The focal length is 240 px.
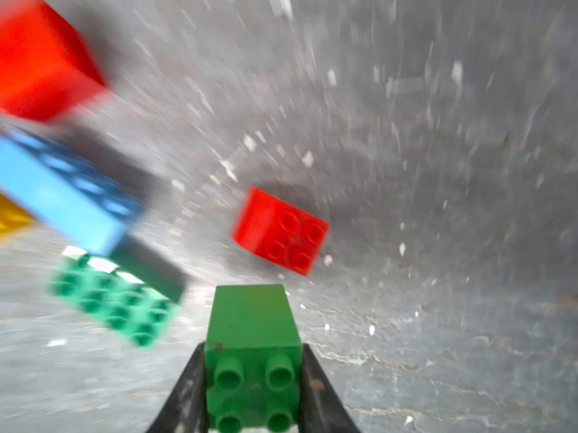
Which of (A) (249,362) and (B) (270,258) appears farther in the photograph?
(B) (270,258)

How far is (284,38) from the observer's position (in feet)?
0.451

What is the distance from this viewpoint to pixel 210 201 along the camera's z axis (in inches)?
5.60

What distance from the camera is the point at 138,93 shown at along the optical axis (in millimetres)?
125

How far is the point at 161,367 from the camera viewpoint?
15.1 cm

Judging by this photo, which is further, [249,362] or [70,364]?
[70,364]

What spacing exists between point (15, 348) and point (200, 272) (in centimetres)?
12.4

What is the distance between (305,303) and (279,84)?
12.9 cm

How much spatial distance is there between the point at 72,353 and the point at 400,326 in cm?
22.1

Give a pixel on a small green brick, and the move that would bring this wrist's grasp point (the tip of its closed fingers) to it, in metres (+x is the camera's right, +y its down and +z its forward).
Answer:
(253, 318), offset (-0.002, -0.015, -0.004)

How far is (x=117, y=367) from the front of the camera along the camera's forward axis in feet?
0.476

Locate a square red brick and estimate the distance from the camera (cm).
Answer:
(280, 231), 13.3 cm

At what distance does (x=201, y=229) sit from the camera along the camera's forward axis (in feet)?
0.471

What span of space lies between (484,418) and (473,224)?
0.488 ft

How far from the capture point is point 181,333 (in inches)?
5.92

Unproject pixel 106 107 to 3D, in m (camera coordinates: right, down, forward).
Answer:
(-0.101, -0.056, 0.122)

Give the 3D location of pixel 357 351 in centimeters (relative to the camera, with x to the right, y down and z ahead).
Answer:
(4.7, 8.9, 17.9)

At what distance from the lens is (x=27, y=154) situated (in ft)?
0.306

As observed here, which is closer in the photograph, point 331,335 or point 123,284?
point 123,284
